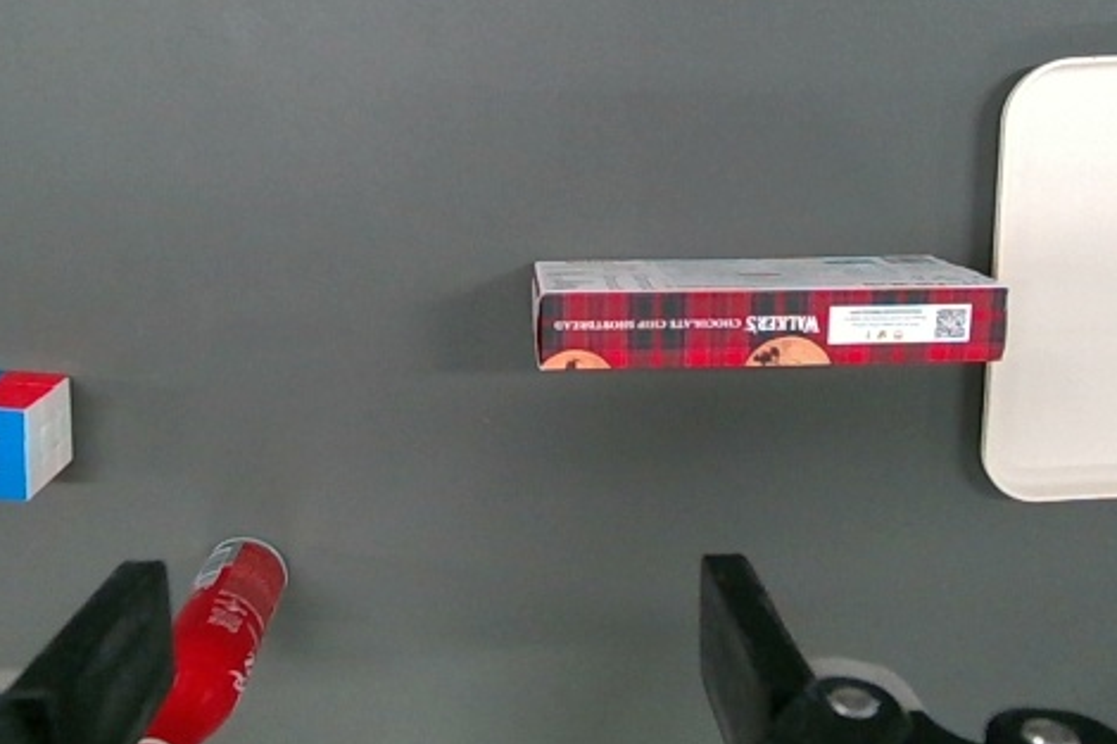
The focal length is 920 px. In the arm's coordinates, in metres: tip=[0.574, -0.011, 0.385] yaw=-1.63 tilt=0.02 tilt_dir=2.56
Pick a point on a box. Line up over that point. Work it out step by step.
Box: at (909, 307)
Going straight down, the gripper lands at: (479, 235)
Error right in the picture ~ 0.218 m
Error up in the picture ~ -0.026 m
Picture right, in the arm's axes = (cos(yaw), sin(yaw)) = (cos(-1.63), sin(-1.63)) = (-0.059, -0.998)
Picture up, in the arm's axes = (-sin(yaw), cos(yaw)) = (0.998, -0.059)
Move = error right * picture right + error up * picture up = 0.218 * (-0.059, -0.998) + (-0.026) * (0.998, -0.059) = (-0.039, -0.216) m
New position = tip + move = (0.574, -0.011) + (-0.039, -0.216) = (0.535, -0.227) m
Distance to move = sqrt((-0.039)**2 + (-0.216)**2) = 0.219 m
Lined up to begin with (within 0.02 m)? 0.219 >= 0.02, so no
